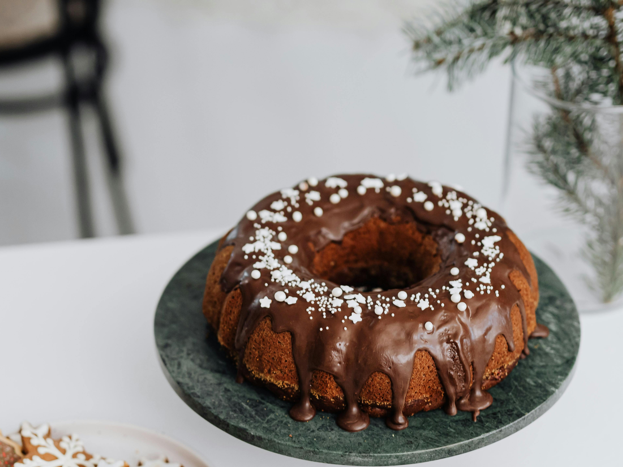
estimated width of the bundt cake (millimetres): 231
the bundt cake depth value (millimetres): 946
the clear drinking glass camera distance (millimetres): 1127
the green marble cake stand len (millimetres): 274
